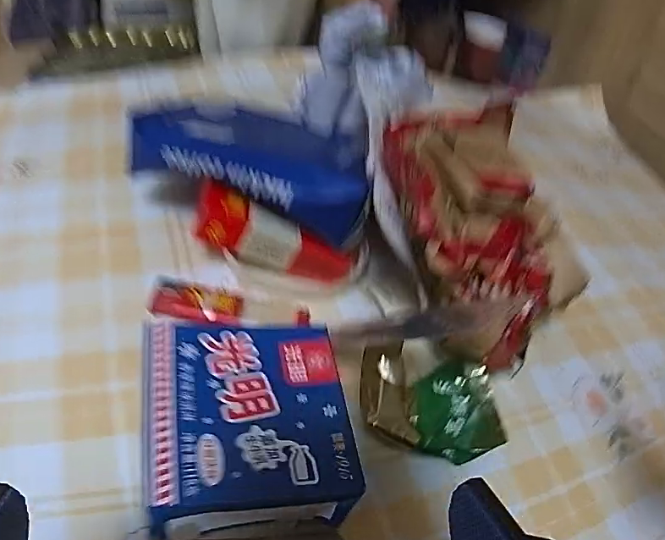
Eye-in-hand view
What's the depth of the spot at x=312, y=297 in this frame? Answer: In this image, the depth of the spot at x=312, y=297 is roughly 30.0 centimeters.
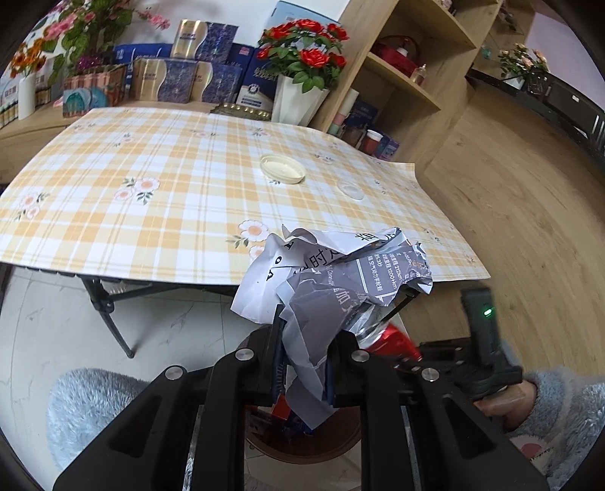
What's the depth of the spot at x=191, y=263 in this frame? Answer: In this image, the depth of the spot at x=191, y=263 is roughly 22.1 centimeters.
